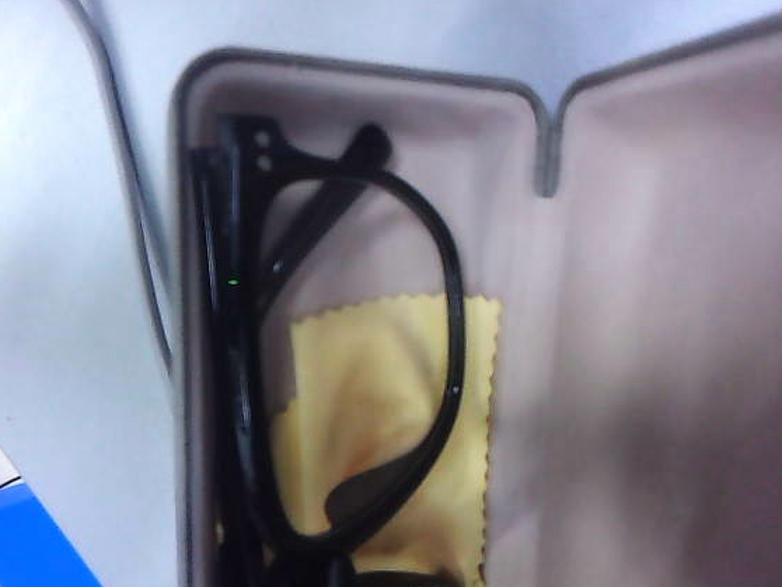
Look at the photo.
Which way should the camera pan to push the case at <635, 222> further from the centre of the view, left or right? left
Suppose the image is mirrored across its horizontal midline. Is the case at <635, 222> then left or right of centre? right
